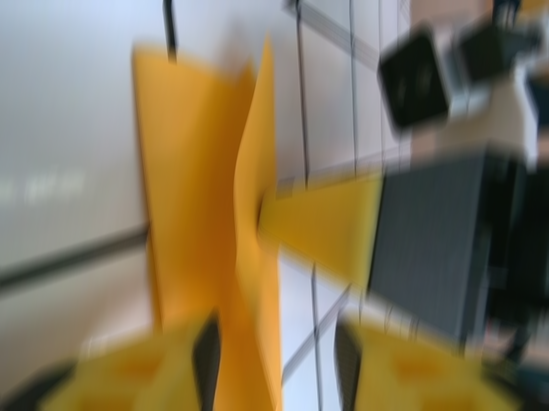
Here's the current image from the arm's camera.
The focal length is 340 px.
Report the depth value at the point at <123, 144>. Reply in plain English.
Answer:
I'd say 97 millimeters.
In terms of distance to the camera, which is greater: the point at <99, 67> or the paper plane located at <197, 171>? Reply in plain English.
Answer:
It would be the paper plane located at <197, 171>.
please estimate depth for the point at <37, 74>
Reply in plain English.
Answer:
Roughly 78 millimeters.
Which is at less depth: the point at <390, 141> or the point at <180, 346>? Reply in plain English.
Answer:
I'd say the point at <180, 346>.
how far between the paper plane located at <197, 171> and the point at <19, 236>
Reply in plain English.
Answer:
It's about 59 millimeters.
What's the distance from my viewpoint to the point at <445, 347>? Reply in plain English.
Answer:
70 millimeters.
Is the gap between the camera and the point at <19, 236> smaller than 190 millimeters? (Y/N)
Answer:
Y
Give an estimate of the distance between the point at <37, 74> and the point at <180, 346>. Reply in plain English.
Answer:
Estimated: 70 millimeters.
